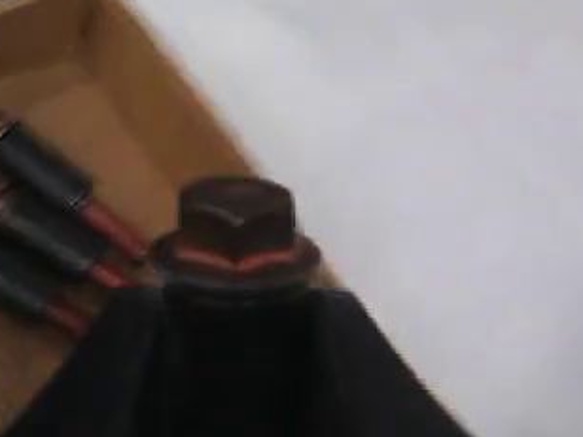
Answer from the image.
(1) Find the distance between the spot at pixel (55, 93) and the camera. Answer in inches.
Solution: 13.6 inches.
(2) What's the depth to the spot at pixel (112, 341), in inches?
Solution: 3.9 inches.
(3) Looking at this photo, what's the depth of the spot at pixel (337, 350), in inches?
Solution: 4.0 inches.
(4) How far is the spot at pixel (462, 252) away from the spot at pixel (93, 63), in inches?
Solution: 6.5 inches.
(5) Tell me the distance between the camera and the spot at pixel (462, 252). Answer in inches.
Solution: 15.2 inches.
